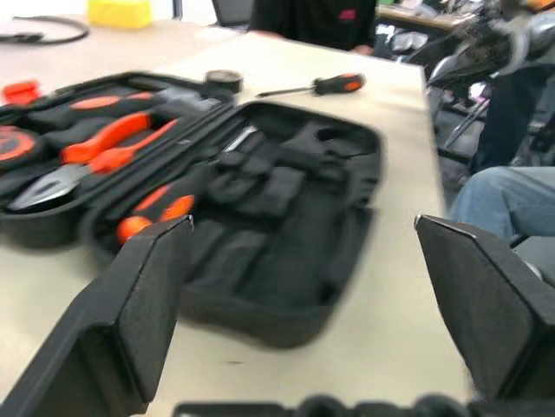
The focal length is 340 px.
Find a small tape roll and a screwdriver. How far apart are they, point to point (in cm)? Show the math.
Small tape roll: at (222, 78), depth: about 45.0 cm
Screwdriver: at (348, 82), depth: about 49.3 cm
Offset across the image: about 17.5 cm
Depth offset = 49.3 - 45.0 = 4.3 cm
Straight-line distance = sqrt(offset across the image^2 + depth offset^2) = sqrt(17.5^2 + 4.3^2) = 18.0 cm
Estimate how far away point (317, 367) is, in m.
0.150
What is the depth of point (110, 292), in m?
0.063
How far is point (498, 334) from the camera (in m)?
0.065
